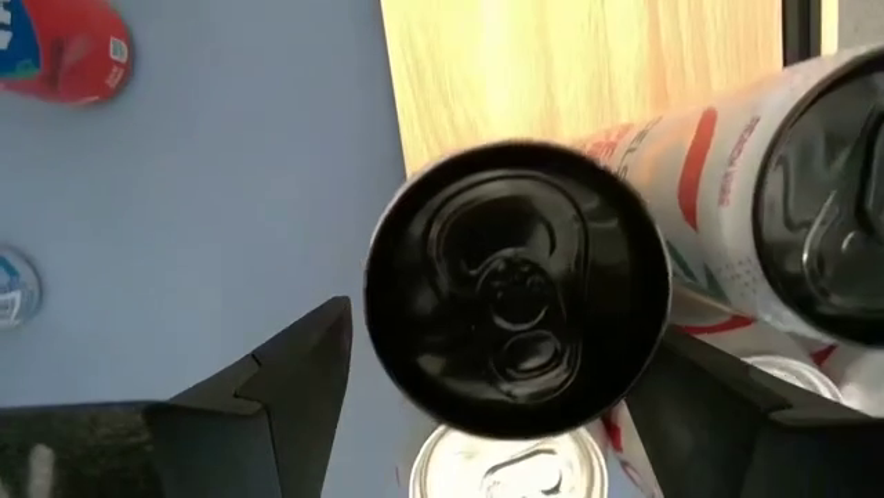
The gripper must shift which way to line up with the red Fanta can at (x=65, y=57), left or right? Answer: left
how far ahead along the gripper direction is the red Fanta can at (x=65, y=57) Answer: about 13.8 centimetres
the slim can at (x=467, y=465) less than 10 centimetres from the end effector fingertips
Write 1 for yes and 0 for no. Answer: 1
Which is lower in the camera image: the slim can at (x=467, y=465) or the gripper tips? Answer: the slim can at (x=467, y=465)
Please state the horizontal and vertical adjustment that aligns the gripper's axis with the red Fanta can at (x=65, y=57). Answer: left 19.5 centimetres; up 6.8 centimetres
